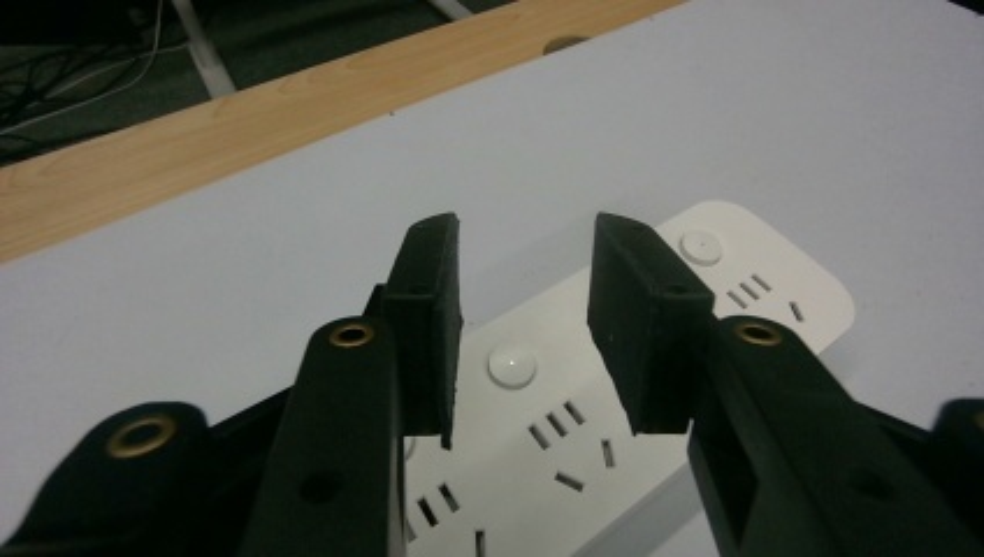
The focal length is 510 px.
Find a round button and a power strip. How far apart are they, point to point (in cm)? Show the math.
Round button: at (511, 358), depth ≈ 15.3 cm
Power strip: at (548, 469), depth ≈ 13.6 cm
Gap in the image plane ≈ 2.9 cm
Depth gap = 15.3 − 13.6 = 1.7 cm
Straight-line distance = √(gap in the image plane² + depth gap²) = √(2.9² + 1.7²) = 3.4 cm
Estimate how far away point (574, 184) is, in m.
0.25
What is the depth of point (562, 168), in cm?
25.4
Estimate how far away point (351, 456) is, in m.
0.06
